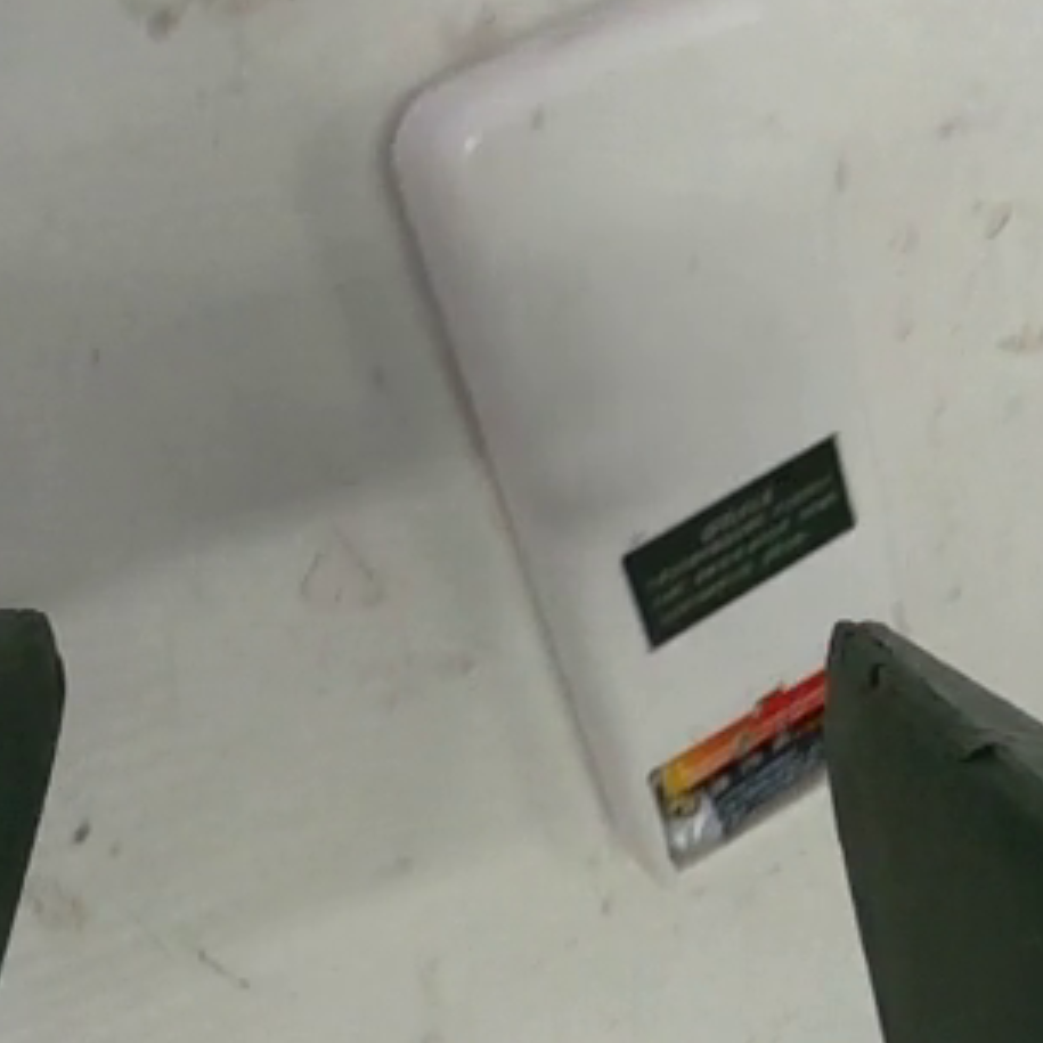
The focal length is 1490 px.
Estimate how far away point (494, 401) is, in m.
0.192
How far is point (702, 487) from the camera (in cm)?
20.3
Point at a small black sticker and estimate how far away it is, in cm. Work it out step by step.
Pixel: (771, 524)
Edges: (637, 603), (843, 482)
Span in the image = √((843 − 637)² + (603 − 482)²) = 239 px
Real span ≈ 3.6 cm
Distance = focal length × real span / span in the image = 1490 × 3.6 / 239 = 22.4 cm
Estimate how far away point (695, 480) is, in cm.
20.2
